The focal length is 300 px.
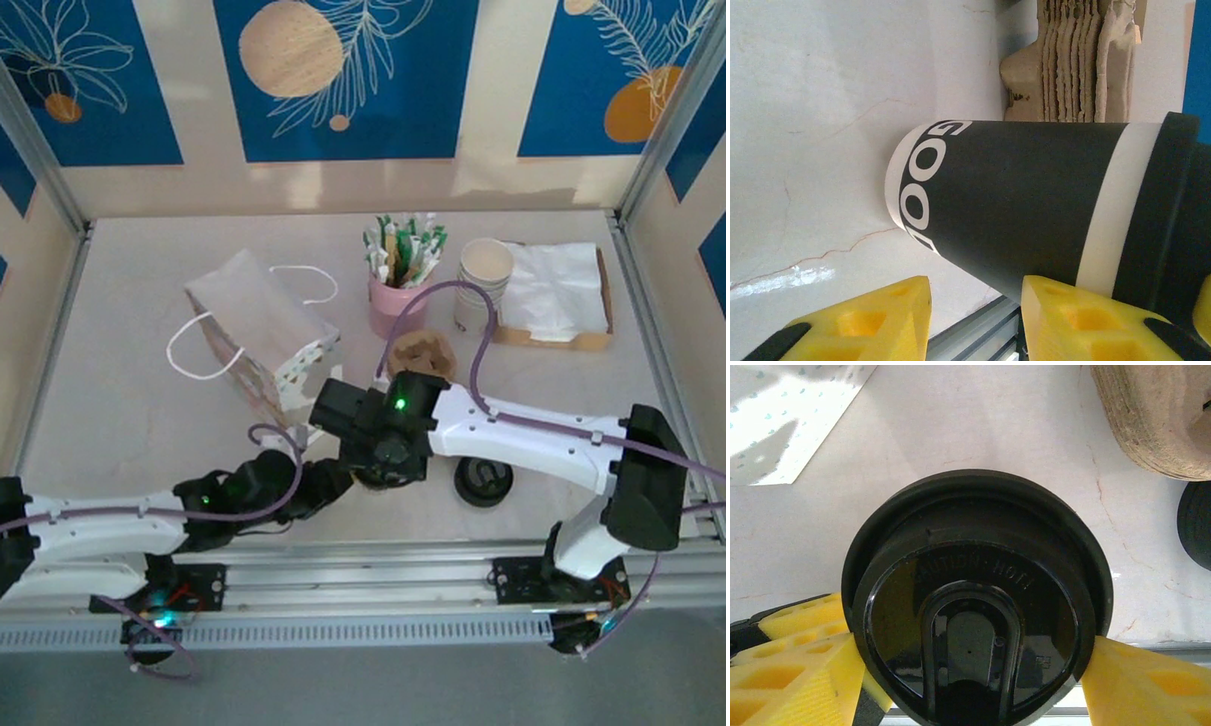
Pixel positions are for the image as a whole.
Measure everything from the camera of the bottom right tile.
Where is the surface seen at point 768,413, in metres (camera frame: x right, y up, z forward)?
(-0.098, 0.064, 0.143)

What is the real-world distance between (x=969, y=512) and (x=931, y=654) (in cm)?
4.2

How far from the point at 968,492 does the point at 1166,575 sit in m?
0.185

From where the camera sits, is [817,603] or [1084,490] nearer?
[817,603]

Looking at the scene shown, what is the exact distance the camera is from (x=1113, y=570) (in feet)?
0.679

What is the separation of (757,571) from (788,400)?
0.514 ft

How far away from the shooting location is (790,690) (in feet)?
0.199

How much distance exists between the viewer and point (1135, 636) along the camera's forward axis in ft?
0.716

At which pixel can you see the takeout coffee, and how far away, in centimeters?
[970, 590], 7.7 centimeters

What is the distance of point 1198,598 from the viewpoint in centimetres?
20.5

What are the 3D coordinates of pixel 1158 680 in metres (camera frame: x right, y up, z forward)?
(0.046, -0.032, 0.070)

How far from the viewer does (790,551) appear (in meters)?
0.232

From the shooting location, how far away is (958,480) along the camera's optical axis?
0.270ft

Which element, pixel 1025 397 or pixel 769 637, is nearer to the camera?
pixel 769 637

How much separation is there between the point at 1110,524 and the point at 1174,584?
6.3 cm

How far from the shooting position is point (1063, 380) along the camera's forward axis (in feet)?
0.590

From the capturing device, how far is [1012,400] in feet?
0.610

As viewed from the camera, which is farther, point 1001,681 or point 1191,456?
point 1191,456
